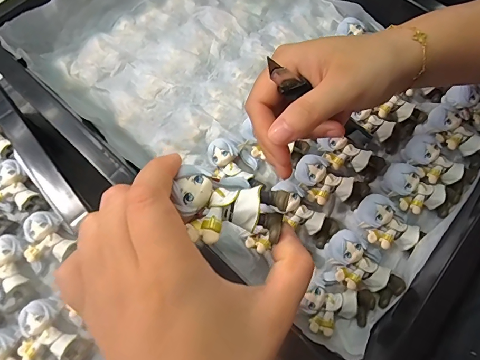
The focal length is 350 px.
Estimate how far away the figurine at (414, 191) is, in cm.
30.3
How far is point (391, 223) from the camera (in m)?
0.277
